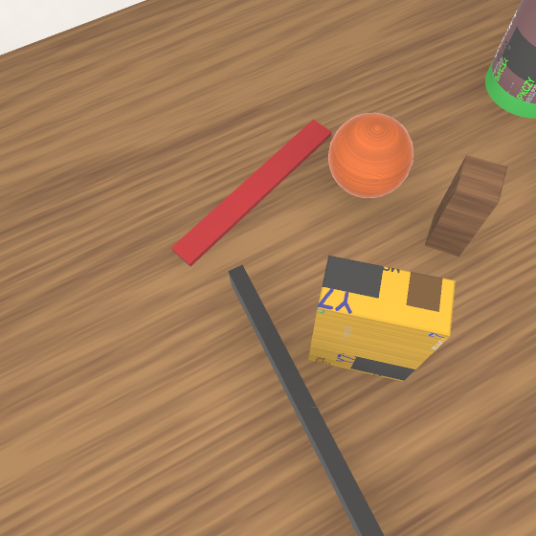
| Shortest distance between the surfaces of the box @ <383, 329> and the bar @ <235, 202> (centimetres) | 8.8 |
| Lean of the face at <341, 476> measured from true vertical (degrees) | 90 |
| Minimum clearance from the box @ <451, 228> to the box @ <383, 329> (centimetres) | 6.8 |
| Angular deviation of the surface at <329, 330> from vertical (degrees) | 0 |
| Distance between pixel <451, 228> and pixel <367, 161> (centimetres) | 6.7 |
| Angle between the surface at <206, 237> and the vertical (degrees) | 90 |
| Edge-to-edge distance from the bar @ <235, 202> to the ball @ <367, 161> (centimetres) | 2.2 |
